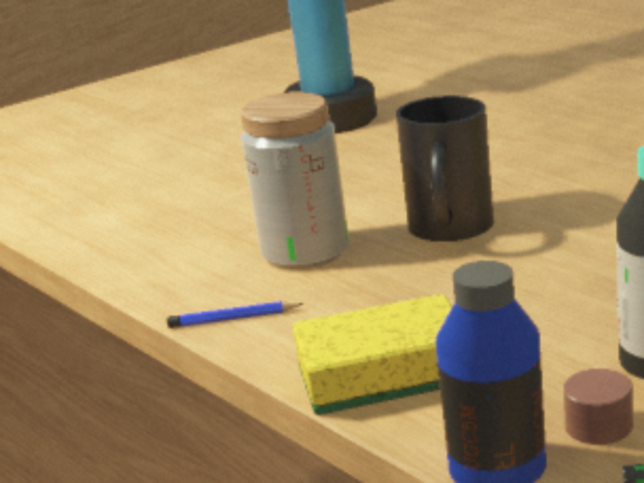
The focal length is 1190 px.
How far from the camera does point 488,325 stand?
568mm

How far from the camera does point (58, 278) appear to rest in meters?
0.934

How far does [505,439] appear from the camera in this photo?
0.584 meters

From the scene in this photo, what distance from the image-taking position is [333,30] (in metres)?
1.132

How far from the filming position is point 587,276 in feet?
2.661

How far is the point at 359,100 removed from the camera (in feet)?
3.758

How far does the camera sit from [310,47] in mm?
1137

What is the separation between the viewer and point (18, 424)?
2610 mm
